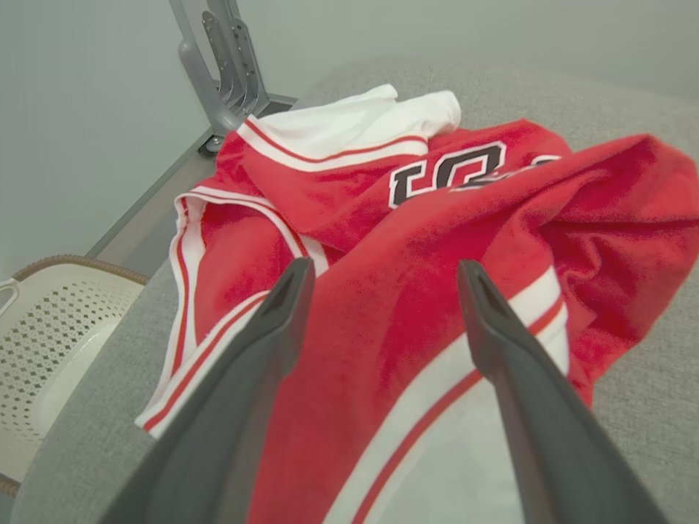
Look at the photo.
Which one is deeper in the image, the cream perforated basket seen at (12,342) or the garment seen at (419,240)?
The cream perforated basket is further away.
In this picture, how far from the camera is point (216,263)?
I'd estimate 7.9 in.
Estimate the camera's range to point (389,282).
About 4.5 in.
